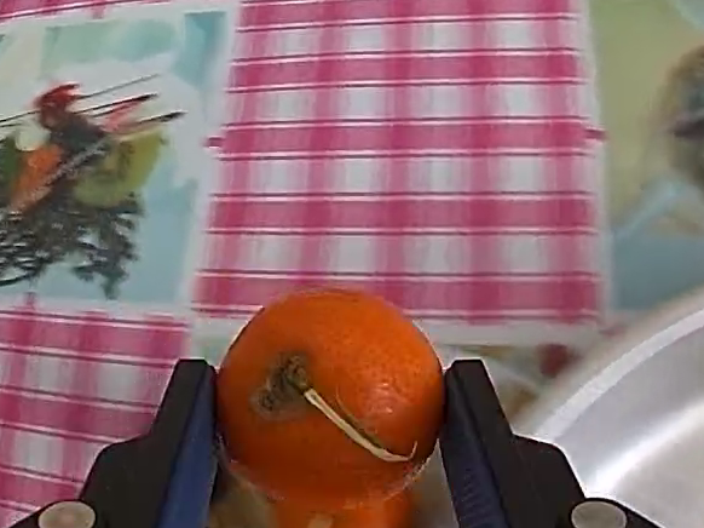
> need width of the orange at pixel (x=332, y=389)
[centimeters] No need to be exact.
About 3 cm, judging by the image.
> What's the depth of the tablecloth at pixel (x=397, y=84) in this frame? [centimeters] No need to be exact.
It's 25 cm away.
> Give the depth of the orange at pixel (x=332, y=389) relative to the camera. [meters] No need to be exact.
Around 0.10 m.
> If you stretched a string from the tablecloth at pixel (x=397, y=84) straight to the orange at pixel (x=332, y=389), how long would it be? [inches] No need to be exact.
About 6 in.
